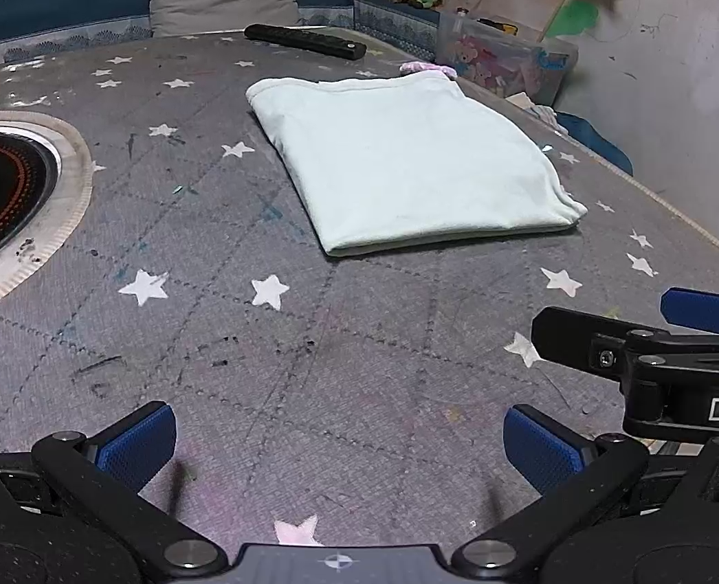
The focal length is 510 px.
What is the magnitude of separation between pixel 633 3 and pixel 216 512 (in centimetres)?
170.9

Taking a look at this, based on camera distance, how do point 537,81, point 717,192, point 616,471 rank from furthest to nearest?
point 537,81
point 717,192
point 616,471

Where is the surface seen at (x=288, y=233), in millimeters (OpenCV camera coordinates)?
(-39, -32, 278)

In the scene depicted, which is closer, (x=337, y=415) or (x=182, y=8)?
(x=337, y=415)

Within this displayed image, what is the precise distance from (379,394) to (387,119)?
0.778 feet

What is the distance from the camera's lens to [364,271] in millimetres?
263

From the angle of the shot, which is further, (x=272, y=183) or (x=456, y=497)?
(x=272, y=183)

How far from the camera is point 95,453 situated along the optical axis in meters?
0.094

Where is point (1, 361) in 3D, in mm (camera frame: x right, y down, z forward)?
(-152, 31, 176)

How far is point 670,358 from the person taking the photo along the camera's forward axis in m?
0.114

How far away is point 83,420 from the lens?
165mm

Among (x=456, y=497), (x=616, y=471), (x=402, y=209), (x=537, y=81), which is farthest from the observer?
(x=537, y=81)

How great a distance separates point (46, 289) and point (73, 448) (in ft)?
0.523

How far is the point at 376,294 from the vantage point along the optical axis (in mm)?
250

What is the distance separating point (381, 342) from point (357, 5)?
7.172ft

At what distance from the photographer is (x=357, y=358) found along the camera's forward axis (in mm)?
216

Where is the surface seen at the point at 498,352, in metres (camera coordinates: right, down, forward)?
(0.066, 0.028, 0.233)

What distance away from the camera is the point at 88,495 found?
70 millimetres

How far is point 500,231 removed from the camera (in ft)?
0.999

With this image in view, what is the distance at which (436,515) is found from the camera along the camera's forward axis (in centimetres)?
16.3

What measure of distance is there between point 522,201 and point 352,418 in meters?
0.197

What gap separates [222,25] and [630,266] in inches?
70.36

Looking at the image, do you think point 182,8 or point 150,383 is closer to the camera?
point 150,383
